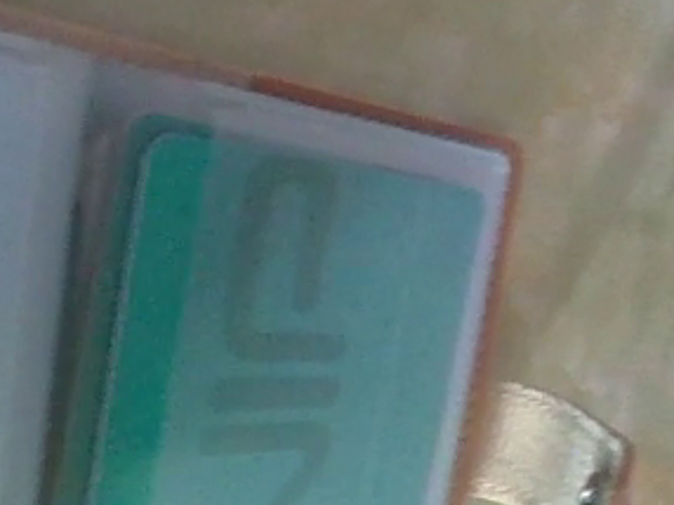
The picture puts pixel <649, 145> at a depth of 7.7 inches.
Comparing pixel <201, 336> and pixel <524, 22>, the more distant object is pixel <524, 22>.
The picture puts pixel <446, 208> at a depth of 5.1 inches.
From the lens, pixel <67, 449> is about 3.8 inches away.
